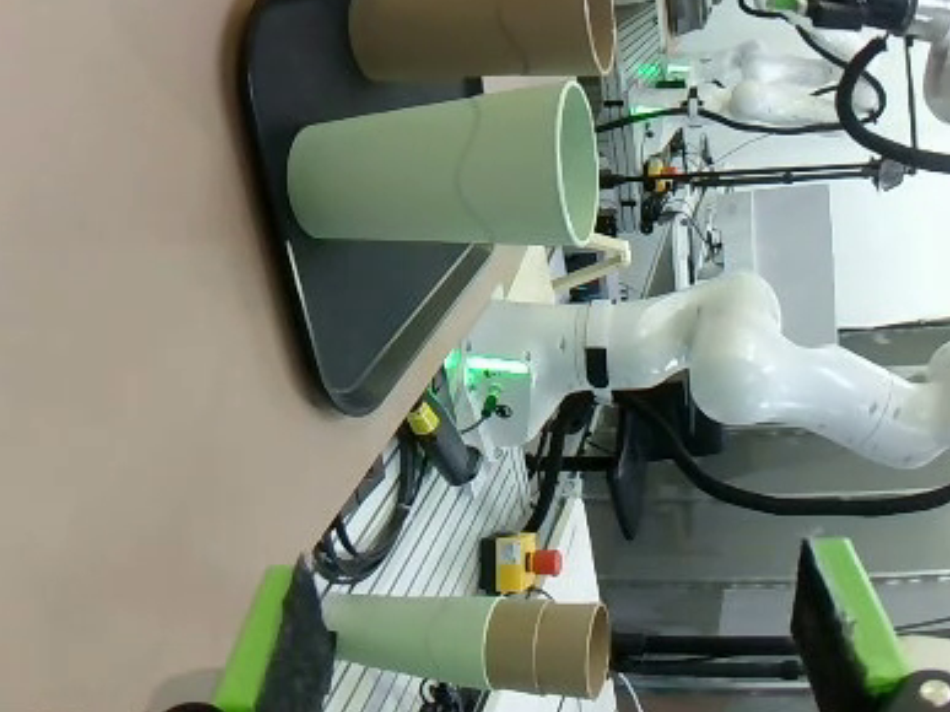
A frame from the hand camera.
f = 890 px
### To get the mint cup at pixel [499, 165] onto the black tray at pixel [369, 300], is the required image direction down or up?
Down.

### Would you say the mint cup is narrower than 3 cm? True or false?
False.

